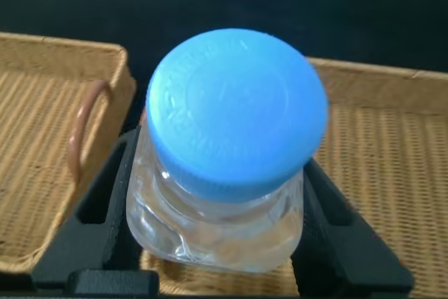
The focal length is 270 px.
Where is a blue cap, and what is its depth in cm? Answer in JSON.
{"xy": [237, 107], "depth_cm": 7.0}
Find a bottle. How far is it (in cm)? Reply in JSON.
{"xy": [235, 125], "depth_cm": 6.8}
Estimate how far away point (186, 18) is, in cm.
49.4
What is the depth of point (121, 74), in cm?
36.9
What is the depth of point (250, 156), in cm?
6.6
